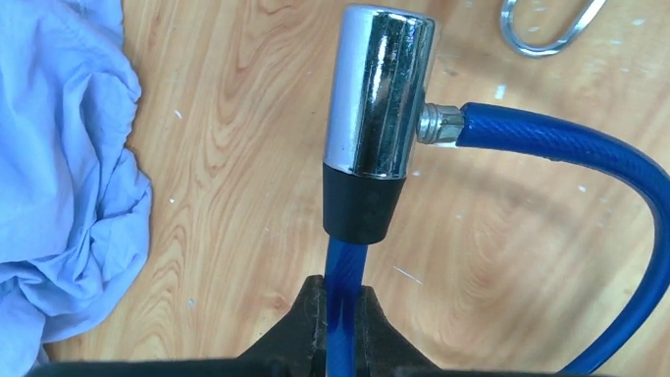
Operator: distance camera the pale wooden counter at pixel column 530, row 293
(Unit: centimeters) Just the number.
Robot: 28.6
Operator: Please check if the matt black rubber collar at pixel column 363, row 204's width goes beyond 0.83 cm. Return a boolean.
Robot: true
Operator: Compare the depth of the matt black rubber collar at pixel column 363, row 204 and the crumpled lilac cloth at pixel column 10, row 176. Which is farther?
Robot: crumpled lilac cloth
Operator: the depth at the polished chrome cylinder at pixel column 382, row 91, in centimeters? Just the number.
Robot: 9.9
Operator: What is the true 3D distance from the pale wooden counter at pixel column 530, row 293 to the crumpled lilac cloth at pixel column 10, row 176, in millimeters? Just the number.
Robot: 345
